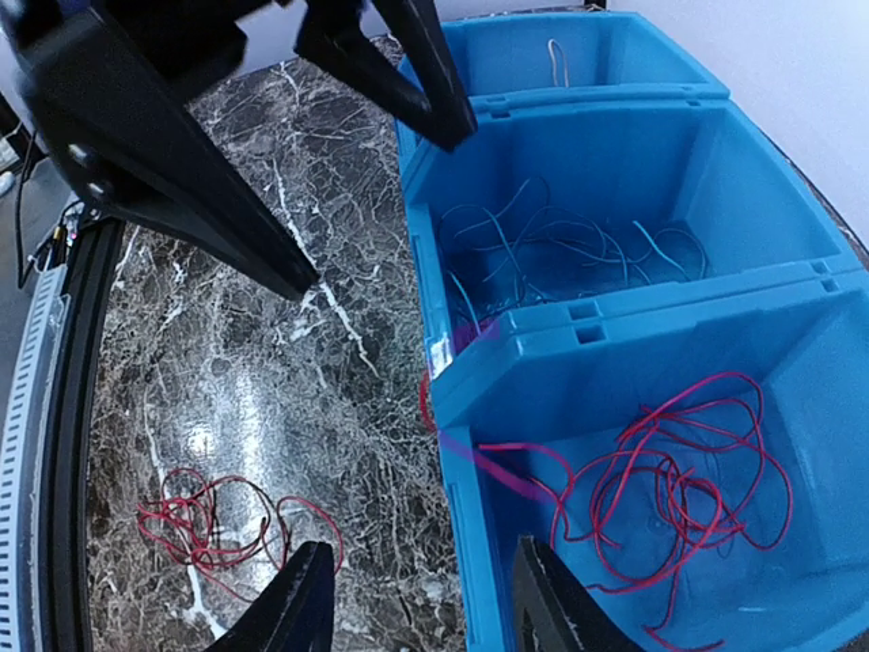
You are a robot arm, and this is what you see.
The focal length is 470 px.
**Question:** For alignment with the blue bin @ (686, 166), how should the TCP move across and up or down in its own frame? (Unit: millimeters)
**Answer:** Aligning the claw with the blue bin @ (686, 166) in the end effector's frame takes 191 millimeters to the right and 69 millimeters up.

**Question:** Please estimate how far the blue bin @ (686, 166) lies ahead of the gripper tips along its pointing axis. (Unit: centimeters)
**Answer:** The blue bin @ (686, 166): 24.8 centimeters.

